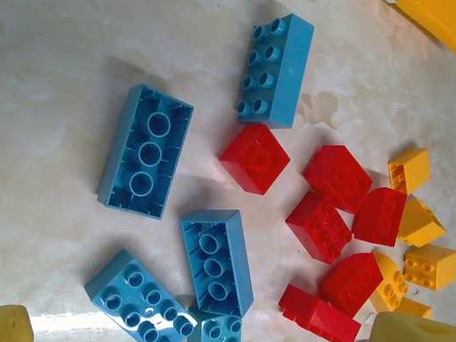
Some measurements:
(1) Actual length of the small blue brick seen at (x=277, y=61), please.
Solution: 65 mm
(2) Before I do anything, I need to know how wide the small blue brick seen at (x=277, y=61) is.
Solution: 36 mm
(3) Hey, which is nearer the camera, the orange bin or the small blue brick seen at (x=277, y=61)?
Solution: the small blue brick
(4) Give an estimate of the distance between the small blue brick seen at (x=277, y=61) and the orange bin seen at (x=451, y=13).
Solution: 171 mm
